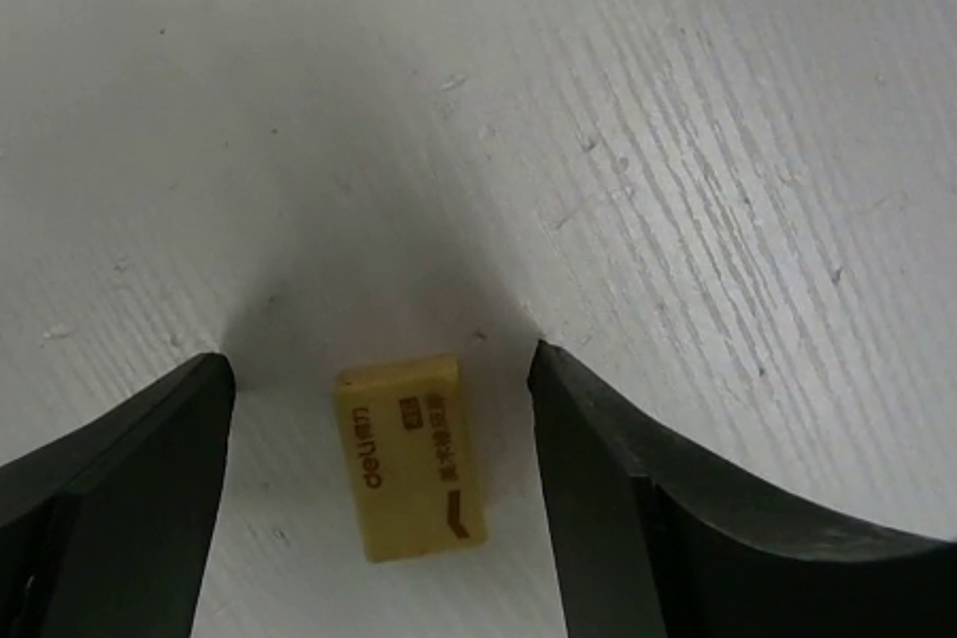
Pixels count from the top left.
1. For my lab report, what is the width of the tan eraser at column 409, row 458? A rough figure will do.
21 millimetres.
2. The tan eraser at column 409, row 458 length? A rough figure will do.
33 millimetres.
